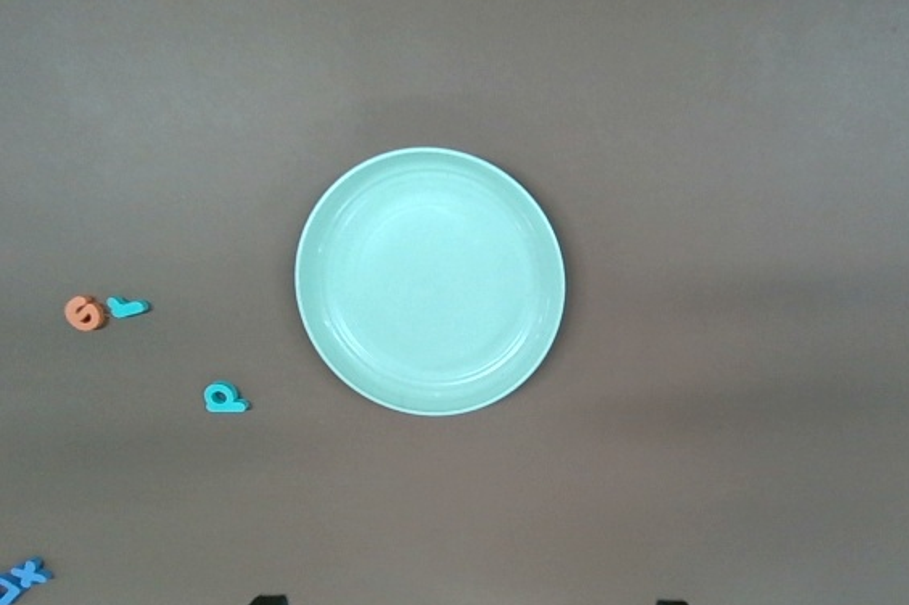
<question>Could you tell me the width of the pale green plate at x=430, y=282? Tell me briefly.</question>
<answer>19.9 cm or so.</answer>
